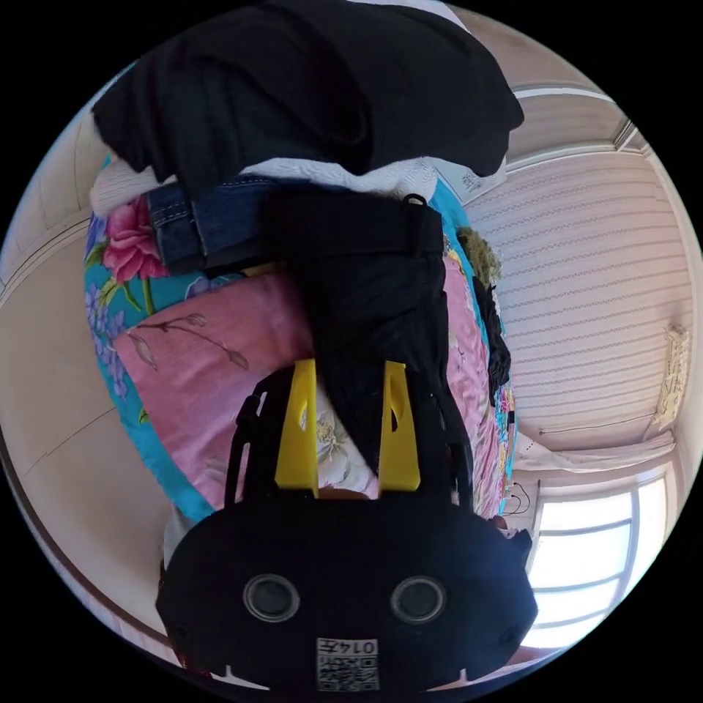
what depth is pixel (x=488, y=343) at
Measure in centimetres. ~80.8 centimetres.
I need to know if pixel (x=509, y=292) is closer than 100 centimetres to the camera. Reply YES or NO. NO.
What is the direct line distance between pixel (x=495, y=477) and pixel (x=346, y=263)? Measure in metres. ~1.060 metres.
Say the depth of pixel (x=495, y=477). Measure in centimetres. ~71.3 centimetres.
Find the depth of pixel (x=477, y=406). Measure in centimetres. ~54.1 centimetres.
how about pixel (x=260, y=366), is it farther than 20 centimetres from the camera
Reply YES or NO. NO.
